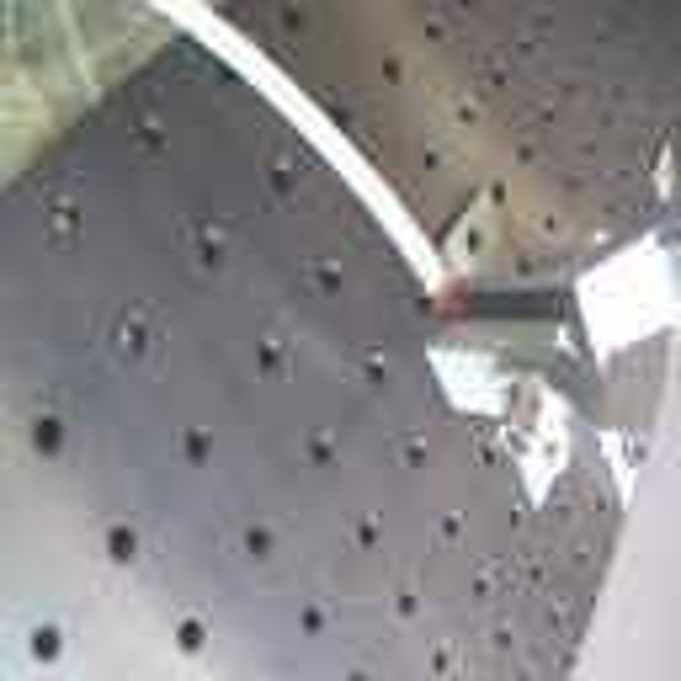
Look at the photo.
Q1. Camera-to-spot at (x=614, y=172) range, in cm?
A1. 24.9 cm.

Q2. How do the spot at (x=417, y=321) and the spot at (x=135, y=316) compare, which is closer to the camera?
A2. The spot at (x=135, y=316).

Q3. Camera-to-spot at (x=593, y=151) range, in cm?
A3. 23.9 cm.

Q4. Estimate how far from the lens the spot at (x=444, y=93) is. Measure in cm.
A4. 17.7 cm.

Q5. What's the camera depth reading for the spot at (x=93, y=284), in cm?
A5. 11.3 cm.

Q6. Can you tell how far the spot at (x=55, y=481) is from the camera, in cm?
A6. 10.7 cm.

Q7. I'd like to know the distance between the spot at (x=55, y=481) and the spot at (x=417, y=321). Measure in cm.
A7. 10.6 cm.

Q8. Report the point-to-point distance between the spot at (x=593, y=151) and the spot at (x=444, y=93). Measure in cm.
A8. 10.5 cm.

